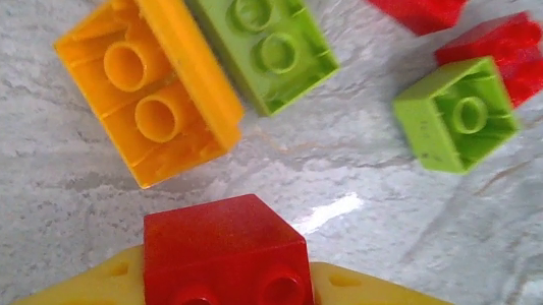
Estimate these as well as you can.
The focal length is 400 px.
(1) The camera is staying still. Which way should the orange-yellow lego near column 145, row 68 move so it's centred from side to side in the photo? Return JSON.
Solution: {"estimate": "right"}
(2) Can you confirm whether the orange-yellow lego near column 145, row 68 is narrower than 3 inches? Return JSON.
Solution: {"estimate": true}
